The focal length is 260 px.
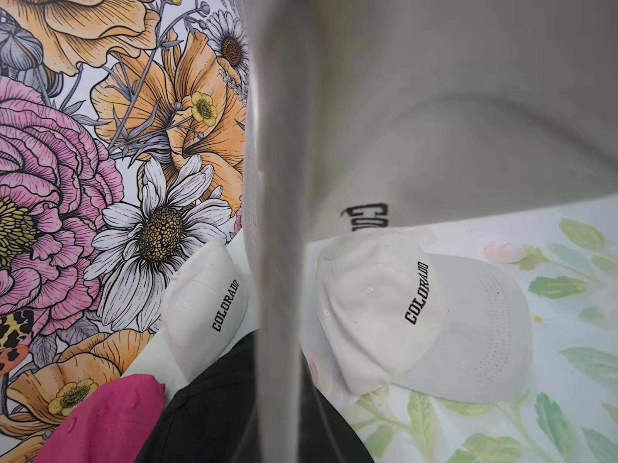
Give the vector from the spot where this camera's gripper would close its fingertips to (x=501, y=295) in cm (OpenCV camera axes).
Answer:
(24.1, 2.5, 24.3)

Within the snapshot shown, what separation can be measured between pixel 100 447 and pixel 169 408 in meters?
0.176

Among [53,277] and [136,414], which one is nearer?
[136,414]

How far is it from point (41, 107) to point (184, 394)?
0.406m

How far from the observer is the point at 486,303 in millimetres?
339

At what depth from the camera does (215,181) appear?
0.568m

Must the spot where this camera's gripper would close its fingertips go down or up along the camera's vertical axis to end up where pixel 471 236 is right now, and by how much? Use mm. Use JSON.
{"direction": "up", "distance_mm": 41}

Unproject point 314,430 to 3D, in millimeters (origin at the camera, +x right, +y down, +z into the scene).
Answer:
(1, 45, 64)

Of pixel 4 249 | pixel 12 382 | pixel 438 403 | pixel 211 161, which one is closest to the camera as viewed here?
pixel 438 403

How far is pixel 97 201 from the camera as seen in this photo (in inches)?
15.63

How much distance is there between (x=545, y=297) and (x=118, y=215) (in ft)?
2.025

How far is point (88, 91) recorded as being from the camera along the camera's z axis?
0.366m

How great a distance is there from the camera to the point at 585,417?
10.09 inches

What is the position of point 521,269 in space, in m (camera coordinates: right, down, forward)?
(0.267, 0.044, 0.353)

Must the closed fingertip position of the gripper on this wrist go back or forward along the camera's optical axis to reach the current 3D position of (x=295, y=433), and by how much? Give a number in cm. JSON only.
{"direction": "back", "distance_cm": 2.6}

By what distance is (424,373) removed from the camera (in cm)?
31.4

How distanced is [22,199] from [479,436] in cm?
60.3

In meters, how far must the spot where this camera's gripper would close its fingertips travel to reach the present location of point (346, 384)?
0.276

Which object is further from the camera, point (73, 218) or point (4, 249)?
point (73, 218)

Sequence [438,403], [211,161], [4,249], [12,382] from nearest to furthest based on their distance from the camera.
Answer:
[438,403] < [4,249] < [12,382] < [211,161]

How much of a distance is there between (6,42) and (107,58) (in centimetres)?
11.1

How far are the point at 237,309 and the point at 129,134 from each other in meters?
0.333

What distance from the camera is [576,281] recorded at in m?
0.325

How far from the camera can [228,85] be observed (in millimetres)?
555

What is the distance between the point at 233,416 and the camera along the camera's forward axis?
233 millimetres

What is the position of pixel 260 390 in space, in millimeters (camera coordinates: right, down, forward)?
(-14, 43, 75)

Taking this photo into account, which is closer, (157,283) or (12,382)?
(12,382)
